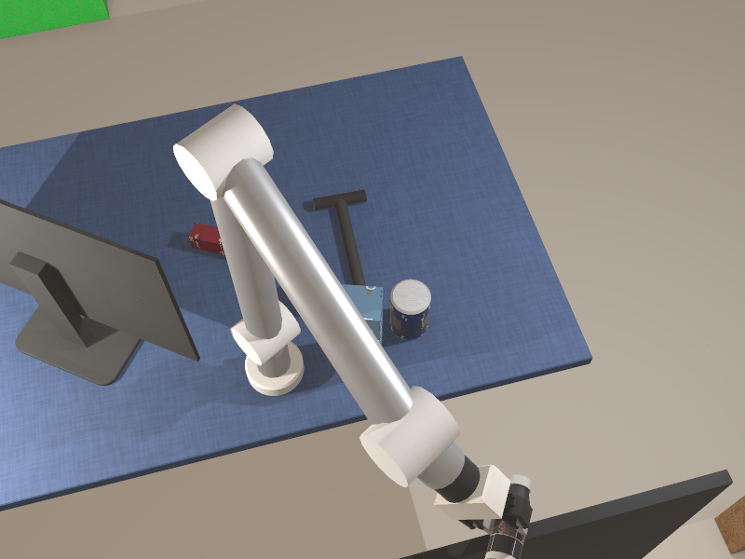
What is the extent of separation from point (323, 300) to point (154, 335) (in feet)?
1.932

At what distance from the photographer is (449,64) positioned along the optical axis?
6.507 feet

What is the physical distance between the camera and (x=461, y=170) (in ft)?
5.992

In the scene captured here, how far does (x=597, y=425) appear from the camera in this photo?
2.511 m

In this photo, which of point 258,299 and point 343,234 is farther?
point 343,234

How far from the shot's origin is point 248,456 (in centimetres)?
247.1

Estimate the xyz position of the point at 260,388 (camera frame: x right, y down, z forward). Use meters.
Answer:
(-0.204, 0.197, 1.543)

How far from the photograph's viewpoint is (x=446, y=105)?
1.920 m

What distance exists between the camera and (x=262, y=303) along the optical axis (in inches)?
51.38

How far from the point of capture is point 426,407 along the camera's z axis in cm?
98.7

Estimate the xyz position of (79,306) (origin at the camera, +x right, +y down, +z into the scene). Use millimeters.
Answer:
(-521, 49, 1511)

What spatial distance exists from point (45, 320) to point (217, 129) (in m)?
0.825

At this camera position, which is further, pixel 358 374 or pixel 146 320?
pixel 146 320

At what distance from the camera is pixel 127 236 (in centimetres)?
174.8

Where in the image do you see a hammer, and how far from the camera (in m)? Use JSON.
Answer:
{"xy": [345, 227], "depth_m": 1.724}

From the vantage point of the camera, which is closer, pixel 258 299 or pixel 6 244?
pixel 258 299

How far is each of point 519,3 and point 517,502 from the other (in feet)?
9.060

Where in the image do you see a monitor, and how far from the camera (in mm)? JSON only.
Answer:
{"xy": [90, 290], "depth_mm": 1414}

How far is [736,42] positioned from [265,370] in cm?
262.3
